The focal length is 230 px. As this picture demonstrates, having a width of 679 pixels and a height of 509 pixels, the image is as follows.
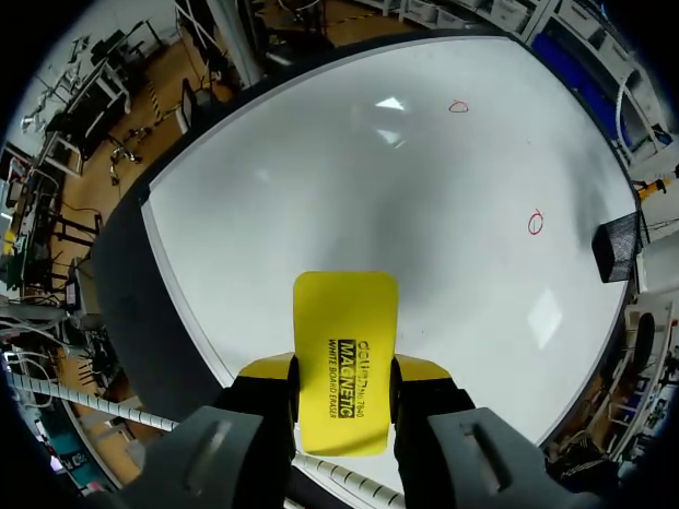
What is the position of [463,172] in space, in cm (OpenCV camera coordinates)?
(12.2, -8.3, 19.5)

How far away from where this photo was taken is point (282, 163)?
202mm

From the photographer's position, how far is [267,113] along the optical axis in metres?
0.216

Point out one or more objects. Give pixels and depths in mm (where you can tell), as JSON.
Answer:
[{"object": "eraser", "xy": [344, 360], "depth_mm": 91}, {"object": "mesh cup", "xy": [615, 249]}, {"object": "board", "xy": [317, 209], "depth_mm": 193}]

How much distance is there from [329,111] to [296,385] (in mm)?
243

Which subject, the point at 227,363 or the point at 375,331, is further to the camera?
the point at 227,363

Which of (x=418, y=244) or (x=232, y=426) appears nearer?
(x=232, y=426)

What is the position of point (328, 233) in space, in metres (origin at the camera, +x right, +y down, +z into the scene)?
(-0.009, -0.018, 0.189)

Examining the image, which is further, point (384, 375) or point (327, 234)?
point (327, 234)

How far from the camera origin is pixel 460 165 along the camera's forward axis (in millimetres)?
197

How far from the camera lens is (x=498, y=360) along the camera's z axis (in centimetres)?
16.4

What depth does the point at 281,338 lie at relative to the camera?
0.177 meters

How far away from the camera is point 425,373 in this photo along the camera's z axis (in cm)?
7.8

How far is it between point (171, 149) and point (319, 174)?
216 millimetres

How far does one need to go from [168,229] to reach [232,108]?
164mm

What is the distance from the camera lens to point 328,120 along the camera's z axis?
0.210 meters

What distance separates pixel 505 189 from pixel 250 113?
0.296 meters

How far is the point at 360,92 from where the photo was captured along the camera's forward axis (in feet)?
0.710
